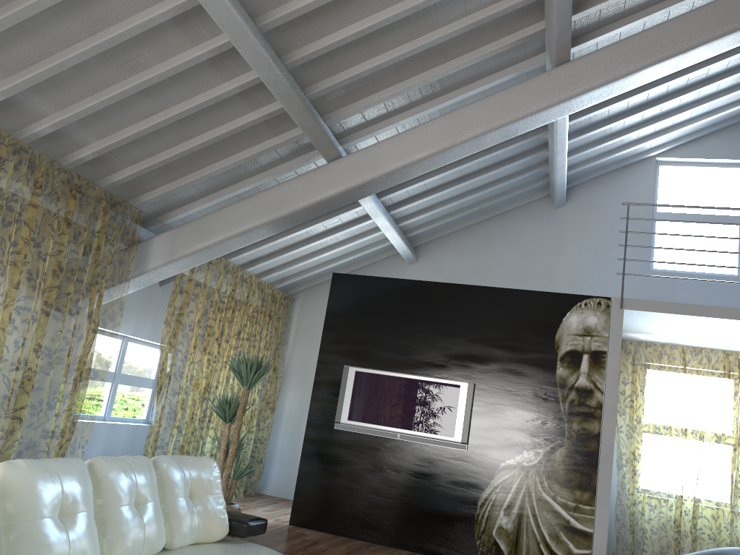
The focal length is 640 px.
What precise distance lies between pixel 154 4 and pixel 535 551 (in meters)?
5.25

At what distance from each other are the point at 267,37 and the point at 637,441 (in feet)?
34.5

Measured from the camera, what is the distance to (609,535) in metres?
7.05

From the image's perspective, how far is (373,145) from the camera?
17.6 ft

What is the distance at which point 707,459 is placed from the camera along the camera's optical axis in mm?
11429

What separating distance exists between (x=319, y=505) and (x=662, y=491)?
25.5ft

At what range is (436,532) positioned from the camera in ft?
19.6

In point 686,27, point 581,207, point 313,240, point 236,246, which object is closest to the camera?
point 686,27

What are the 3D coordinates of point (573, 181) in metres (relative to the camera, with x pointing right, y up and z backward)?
(2.56, 1.21, -8.07)

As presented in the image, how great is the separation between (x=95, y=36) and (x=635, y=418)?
36.9 ft

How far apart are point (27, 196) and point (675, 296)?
7.95 meters

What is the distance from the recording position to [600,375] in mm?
5922

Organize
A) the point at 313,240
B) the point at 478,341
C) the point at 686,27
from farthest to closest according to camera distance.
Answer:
the point at 313,240
the point at 478,341
the point at 686,27

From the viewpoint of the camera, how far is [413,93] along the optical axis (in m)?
5.35

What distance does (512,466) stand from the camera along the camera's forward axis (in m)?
5.93

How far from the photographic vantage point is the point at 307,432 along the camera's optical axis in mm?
6551

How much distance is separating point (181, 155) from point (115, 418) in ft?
11.2

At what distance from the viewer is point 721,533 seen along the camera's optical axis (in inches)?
430

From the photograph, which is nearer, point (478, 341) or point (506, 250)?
point (478, 341)

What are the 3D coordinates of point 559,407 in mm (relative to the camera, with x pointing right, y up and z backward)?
(1761, -1211, -5948)

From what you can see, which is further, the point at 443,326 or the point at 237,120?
the point at 443,326

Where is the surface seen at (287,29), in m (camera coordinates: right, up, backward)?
(-0.54, 1.65, -4.25)

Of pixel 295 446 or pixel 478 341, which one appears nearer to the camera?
pixel 478 341
